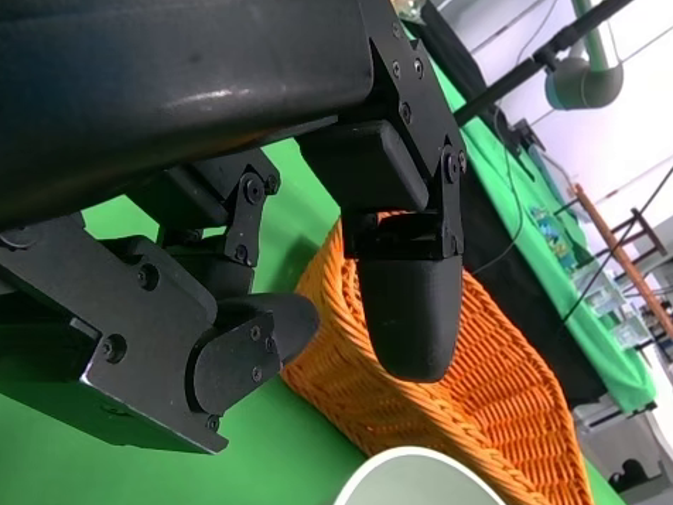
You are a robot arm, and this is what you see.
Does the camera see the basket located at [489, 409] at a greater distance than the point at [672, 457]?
No

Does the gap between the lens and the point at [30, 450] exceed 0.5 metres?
No

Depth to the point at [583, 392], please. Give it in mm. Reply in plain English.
From the viewpoint of this photo, the point at [583, 392] is 997 millimetres away.

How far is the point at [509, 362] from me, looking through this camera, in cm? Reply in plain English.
Seen from the camera, the point at [509, 362] lies at a depth of 51 centimetres.

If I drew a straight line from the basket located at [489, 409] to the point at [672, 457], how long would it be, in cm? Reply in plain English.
The vector from the basket located at [489, 409] to the point at [672, 457] has a length of 92 centimetres.

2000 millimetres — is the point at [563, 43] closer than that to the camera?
Yes

